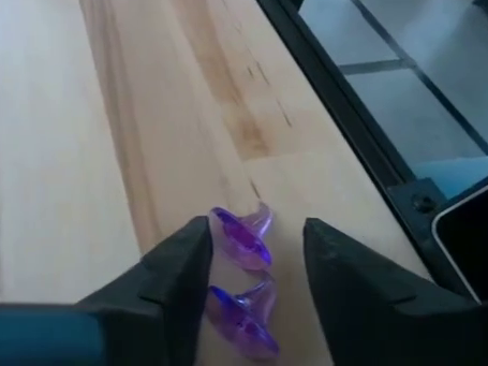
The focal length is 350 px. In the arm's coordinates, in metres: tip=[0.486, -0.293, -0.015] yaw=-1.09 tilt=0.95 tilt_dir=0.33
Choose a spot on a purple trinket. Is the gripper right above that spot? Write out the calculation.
Purple trinket: at (241, 237)
Spot straight below the gripper: (257, 240)
Offset right in the image ≈ -0.004 m
Offset up in the image ≈ 0.000 m
Image right, in the arm's axes = (cos(yaw), sin(yaw)) = (cos(-1.09), sin(-1.09)) = (0.462, -0.887)
Image up, in the arm's axes = (-sin(yaw), cos(yaw)) = (0.887, 0.462)
Move = offset right · image right + offset up · image up = -0.004 · (0.462, -0.887) + 0.000 · (0.887, 0.462) = (-0.002, 0.004) m
New position = tip + move = (0.486, -0.293) + (-0.002, 0.004) = (0.484, -0.289) m
Distance to move = √((-0.002)² + 0.004²) = 0.004 m
Lined up (within 0.02 m)? 0.004 < 0.02, so yes
